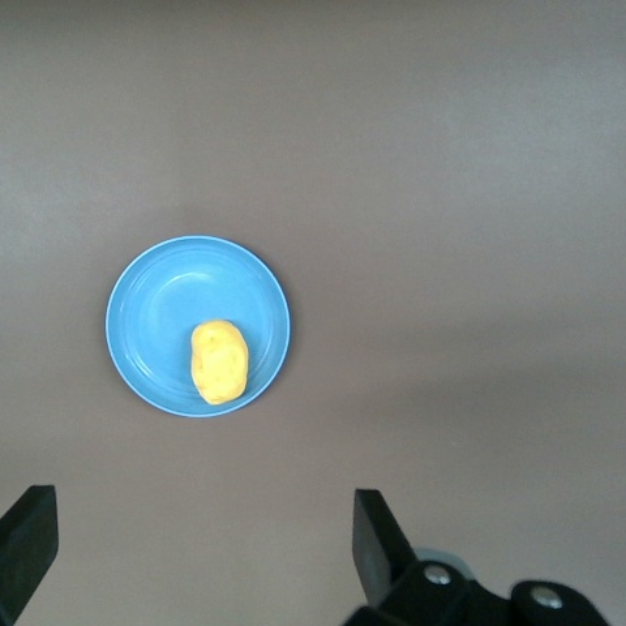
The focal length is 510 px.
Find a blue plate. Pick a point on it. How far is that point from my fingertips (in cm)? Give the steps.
Where the fingertips would meet: at (209, 498), depth ~ 16.4 cm
Blue plate: at (189, 281), depth ~ 55.7 cm
Ahead = object depth - fingertip depth = 55.7 - 16.4 = 39.3 cm
Right of the fingertips ~ -4.8 cm
Down from the fingertips ~ -9.7 cm
Total distance = sqrt(ahead**2 + right**2 + down**2) = sqrt(39.3**2 + (-4.8)**2 + (-9.7)**2) = 40.8 cm
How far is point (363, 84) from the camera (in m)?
0.535
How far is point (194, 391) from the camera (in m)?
0.568
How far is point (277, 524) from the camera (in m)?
0.598
